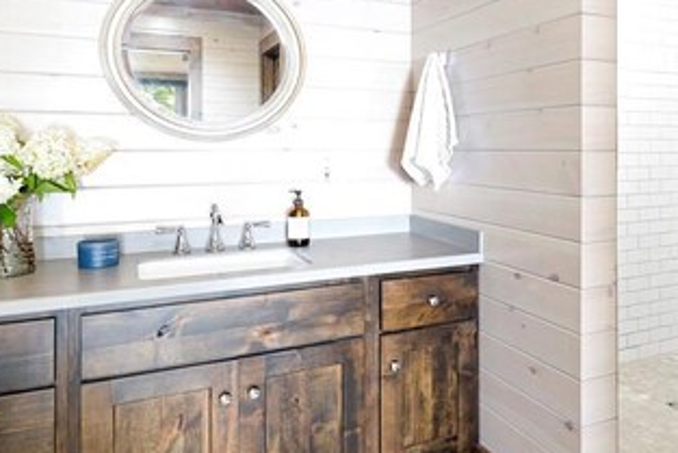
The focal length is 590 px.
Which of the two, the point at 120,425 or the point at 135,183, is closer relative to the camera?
the point at 120,425

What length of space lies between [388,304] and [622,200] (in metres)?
1.78

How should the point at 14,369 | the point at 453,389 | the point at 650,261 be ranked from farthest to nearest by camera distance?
the point at 650,261 > the point at 453,389 > the point at 14,369

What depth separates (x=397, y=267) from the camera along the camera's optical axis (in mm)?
2103

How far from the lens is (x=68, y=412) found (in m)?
1.89

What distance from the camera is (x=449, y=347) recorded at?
223 centimetres

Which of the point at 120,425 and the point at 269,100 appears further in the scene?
the point at 269,100

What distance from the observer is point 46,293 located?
1832mm

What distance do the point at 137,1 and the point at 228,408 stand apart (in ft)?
4.87

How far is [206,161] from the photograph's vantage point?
247 centimetres

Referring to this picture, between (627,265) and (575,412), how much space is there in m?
1.75

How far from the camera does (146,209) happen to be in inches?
95.5

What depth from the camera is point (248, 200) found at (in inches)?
99.6

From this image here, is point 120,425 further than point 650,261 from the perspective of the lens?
No

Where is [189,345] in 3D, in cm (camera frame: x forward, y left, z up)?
(194, 42, -34)

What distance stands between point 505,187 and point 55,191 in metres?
1.47

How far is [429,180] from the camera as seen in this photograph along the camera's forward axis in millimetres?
2491

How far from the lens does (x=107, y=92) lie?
2333 mm

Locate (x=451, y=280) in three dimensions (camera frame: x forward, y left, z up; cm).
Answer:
(220, -43, -20)

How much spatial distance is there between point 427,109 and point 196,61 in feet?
3.06

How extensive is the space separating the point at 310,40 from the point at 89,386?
1483 mm

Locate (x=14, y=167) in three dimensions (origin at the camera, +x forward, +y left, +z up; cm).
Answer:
(198, 95, 19)

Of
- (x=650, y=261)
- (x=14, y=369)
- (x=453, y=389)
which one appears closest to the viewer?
(x=14, y=369)
